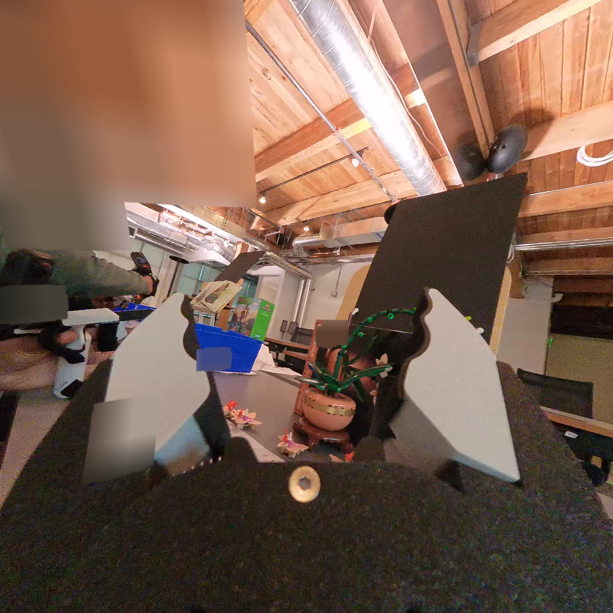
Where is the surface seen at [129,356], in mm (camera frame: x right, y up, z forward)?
(-56, -16, 82)

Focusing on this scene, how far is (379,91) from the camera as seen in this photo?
1.87 metres

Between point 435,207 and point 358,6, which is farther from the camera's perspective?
point 358,6

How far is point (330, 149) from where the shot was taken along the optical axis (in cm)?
355.2

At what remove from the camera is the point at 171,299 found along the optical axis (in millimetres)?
111

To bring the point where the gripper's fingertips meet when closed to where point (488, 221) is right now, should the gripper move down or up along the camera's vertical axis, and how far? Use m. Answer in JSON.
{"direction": "up", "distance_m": 0.165}

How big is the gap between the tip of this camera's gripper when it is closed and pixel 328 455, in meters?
0.30

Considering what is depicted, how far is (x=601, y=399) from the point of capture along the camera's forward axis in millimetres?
4896

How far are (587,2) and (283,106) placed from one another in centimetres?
253.5

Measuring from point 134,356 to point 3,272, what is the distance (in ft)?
1.26

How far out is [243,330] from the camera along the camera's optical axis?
1224mm

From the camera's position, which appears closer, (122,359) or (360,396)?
(122,359)

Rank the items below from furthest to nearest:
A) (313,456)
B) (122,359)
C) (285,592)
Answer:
1. (313,456)
2. (122,359)
3. (285,592)

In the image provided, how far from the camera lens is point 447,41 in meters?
1.71

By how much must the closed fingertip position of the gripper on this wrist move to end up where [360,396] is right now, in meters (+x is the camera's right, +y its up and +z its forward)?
(0.089, -0.156, 0.274)

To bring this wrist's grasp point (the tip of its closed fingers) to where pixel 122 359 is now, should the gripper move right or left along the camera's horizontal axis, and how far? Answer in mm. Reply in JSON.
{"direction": "left", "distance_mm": 56}

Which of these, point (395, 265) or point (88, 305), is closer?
point (88, 305)

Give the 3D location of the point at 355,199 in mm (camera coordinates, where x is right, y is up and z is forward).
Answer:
(780, 1699, 4068)

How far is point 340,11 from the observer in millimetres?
1506

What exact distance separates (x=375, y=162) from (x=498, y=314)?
382.4 centimetres

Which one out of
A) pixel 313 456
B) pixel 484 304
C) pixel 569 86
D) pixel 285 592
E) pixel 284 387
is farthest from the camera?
pixel 569 86

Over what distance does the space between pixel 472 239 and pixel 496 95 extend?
3029 mm

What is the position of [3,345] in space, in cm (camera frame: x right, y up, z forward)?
(-33.6, -4.3, 28.5)

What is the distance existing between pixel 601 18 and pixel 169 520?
11.226 ft

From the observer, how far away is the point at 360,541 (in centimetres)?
4.2

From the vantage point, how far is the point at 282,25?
7.351 ft

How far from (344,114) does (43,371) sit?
333.6 cm
